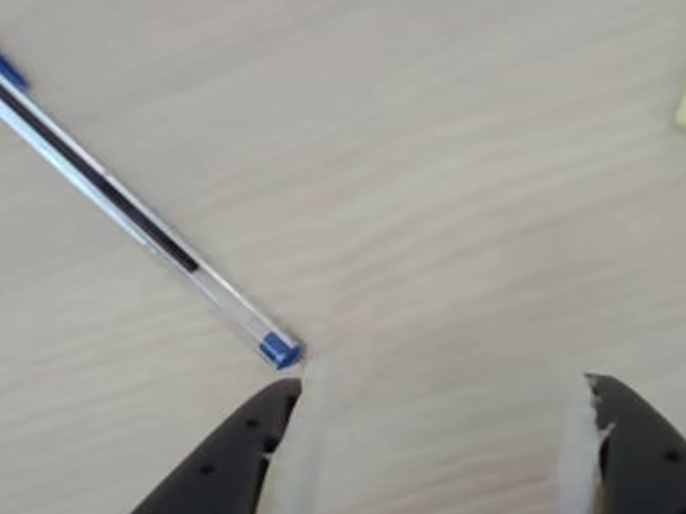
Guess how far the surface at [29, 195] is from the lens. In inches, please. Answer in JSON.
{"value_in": 8.3}
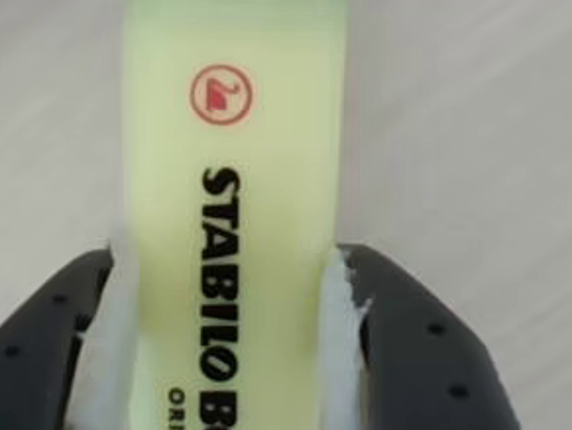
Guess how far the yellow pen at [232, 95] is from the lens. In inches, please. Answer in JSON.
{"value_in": 4.4}
